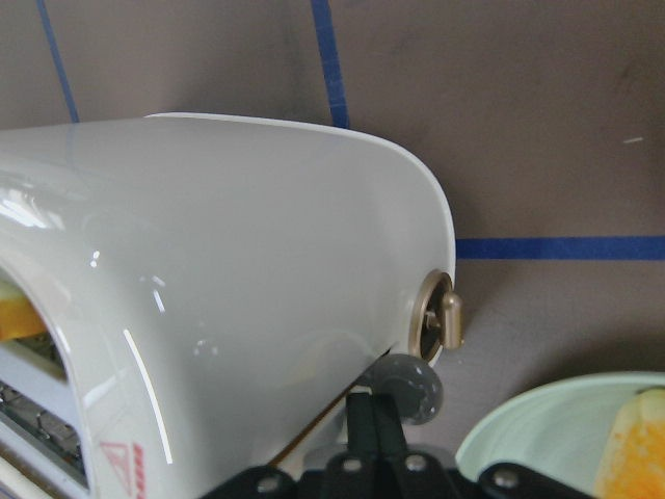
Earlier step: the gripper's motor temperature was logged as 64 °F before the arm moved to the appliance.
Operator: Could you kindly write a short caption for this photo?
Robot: A black gripper reaches towards the controls of a shiny white appliance.
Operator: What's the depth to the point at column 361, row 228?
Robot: Approx. 16.4cm
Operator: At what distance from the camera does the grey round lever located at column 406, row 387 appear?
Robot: Approx. 15.4cm
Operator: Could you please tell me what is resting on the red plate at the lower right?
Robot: The plate is pale green, not red; it holds a yellow-and-orange piece.
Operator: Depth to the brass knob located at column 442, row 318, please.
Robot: Approx. 19.1cm
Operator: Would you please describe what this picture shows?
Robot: A robot's black gripper is next to a glossy white toaster-like appliance with a brass-coloured knob, on a brownish-grey surface marked with blue lines, with a pale green plate nearby.
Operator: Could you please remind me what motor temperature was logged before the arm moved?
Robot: 64 °F
